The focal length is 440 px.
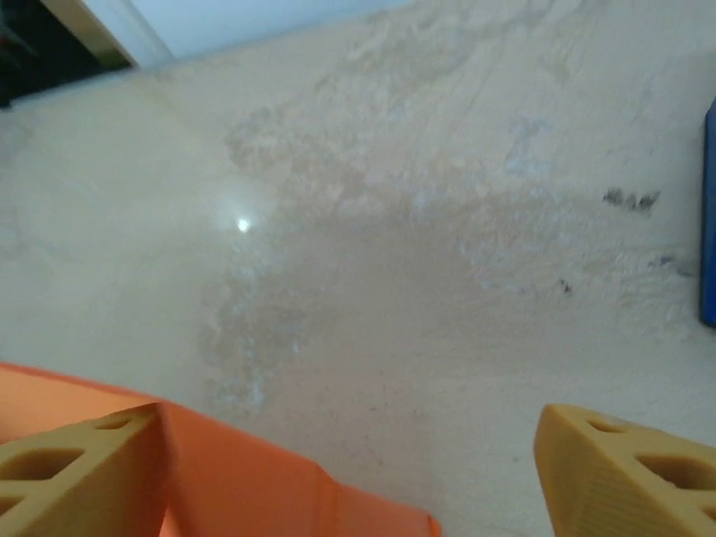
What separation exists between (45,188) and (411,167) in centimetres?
44.6

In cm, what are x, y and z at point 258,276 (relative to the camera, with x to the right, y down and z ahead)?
(-7.7, 0.9, 35.3)

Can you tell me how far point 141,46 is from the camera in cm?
62.7

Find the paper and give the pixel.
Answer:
(246, 487)

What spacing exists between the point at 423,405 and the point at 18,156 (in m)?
0.621

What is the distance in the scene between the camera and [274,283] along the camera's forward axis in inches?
13.57

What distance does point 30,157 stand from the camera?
0.564m

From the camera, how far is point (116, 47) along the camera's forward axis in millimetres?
636

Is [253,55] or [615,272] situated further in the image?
[253,55]

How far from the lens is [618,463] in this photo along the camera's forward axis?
2.63 inches

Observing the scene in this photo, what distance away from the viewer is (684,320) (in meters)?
0.242

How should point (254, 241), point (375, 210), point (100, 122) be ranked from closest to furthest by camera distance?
1. point (375, 210)
2. point (254, 241)
3. point (100, 122)

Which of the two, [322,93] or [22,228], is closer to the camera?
[322,93]

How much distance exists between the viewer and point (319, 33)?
47.7cm

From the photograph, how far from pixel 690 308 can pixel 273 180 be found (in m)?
0.319

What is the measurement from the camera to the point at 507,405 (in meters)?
0.252

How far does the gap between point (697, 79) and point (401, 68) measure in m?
0.228

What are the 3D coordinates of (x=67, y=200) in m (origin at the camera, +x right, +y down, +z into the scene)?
(-0.323, -0.073, 0.491)
